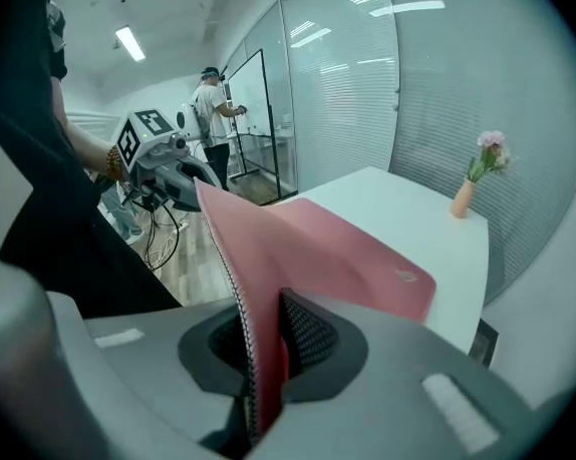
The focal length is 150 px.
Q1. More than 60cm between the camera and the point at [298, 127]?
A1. Yes

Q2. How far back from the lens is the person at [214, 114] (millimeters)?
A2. 1194

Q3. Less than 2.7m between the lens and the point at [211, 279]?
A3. Yes

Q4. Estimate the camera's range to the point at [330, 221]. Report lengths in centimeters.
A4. 38.7

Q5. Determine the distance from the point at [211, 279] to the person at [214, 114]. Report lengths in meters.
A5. 1.606

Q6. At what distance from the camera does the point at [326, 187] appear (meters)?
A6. 0.563

